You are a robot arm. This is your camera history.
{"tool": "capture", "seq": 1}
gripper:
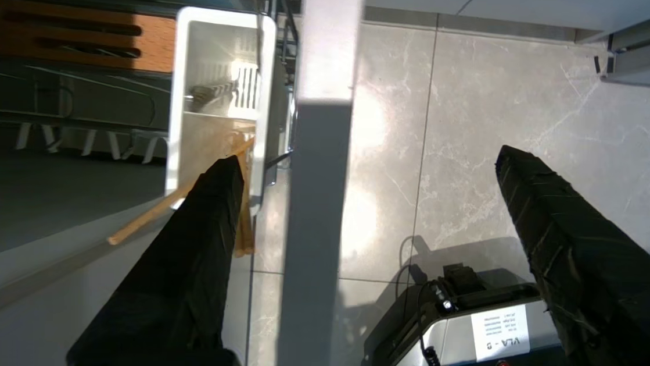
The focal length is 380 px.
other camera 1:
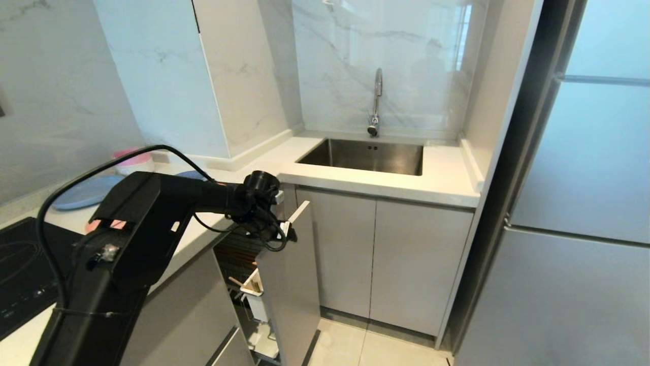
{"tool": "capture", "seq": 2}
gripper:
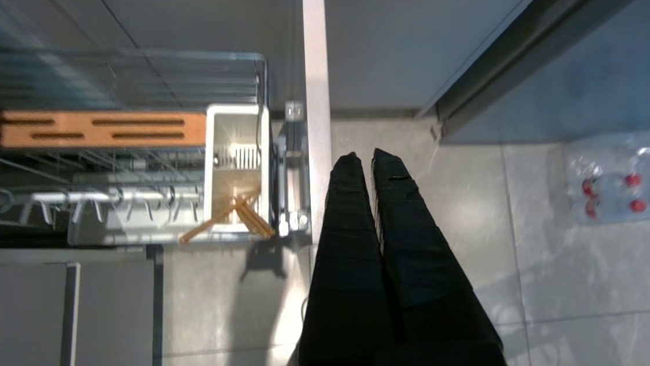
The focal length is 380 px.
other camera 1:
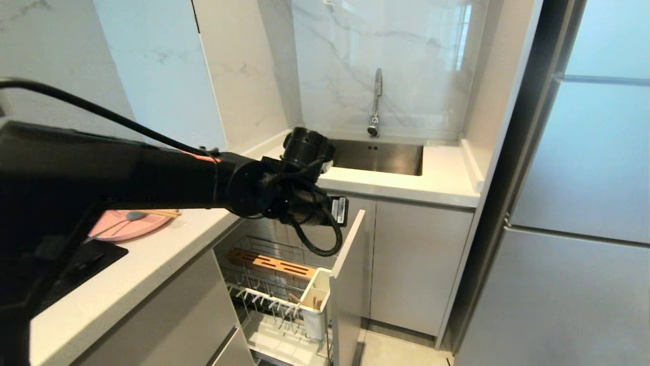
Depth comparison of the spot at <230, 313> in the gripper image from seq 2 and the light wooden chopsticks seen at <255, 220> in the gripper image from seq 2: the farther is the spot at <230, 313> in the gripper image from seq 2.
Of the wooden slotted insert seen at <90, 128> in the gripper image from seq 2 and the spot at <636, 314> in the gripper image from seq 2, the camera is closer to the wooden slotted insert seen at <90, 128> in the gripper image from seq 2.
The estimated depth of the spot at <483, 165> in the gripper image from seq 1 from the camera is 869 millimeters.
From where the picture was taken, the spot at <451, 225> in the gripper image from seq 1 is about 892 millimeters away.
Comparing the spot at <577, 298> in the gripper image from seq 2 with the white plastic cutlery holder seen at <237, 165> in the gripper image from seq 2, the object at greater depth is the spot at <577, 298> in the gripper image from seq 2.
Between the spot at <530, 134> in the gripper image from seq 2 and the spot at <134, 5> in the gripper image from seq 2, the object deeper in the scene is the spot at <530, 134> in the gripper image from seq 2.
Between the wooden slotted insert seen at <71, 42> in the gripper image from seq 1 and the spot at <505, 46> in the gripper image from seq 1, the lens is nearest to the wooden slotted insert seen at <71, 42> in the gripper image from seq 1.
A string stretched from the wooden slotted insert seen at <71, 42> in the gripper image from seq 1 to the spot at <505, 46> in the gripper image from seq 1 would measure 814 millimeters.
